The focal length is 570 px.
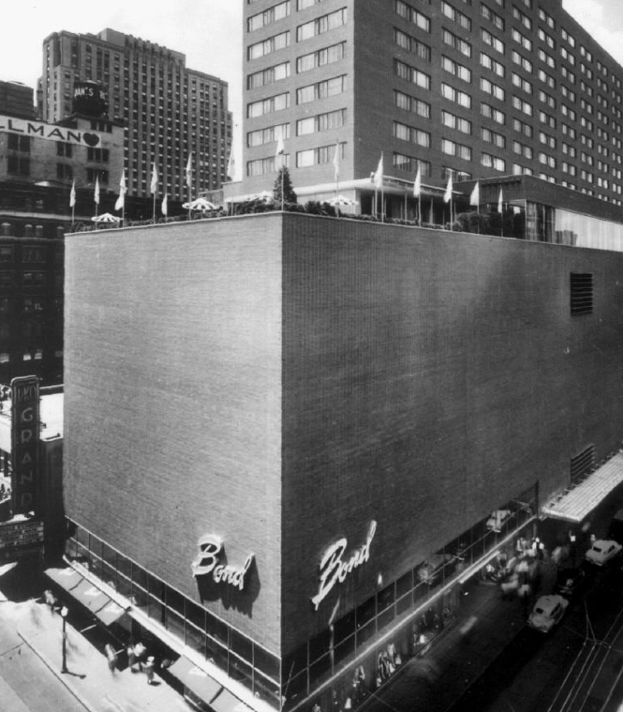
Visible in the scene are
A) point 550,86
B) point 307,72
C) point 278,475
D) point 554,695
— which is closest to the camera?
point 278,475

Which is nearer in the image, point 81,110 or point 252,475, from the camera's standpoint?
point 252,475

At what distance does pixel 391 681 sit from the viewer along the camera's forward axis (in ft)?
94.9

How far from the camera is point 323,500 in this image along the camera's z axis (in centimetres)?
2278

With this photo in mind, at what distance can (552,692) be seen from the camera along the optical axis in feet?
88.7

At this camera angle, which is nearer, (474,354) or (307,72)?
(474,354)

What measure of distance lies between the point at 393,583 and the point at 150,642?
1322cm

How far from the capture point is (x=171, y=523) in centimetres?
2714

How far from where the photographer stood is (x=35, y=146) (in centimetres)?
7213

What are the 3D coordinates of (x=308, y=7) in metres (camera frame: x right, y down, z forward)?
(-0.24, -29.20, 45.14)

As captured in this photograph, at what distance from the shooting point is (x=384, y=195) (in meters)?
44.9

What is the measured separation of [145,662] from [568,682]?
20.3m

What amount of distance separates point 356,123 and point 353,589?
3310 centimetres

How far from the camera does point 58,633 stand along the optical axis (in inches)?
1395

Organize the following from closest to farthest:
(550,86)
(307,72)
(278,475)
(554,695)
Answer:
(278,475) < (554,695) < (307,72) < (550,86)

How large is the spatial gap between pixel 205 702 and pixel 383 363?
15.0 metres

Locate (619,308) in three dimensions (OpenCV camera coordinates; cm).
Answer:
(2828, -437, 5006)

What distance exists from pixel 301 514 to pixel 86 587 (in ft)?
60.6

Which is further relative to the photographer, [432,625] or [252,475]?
[432,625]

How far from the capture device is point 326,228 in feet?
72.1

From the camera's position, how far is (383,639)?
1045 inches

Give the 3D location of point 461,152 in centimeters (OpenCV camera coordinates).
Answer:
(1517, -2054, 5450)

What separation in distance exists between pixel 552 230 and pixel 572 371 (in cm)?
1084
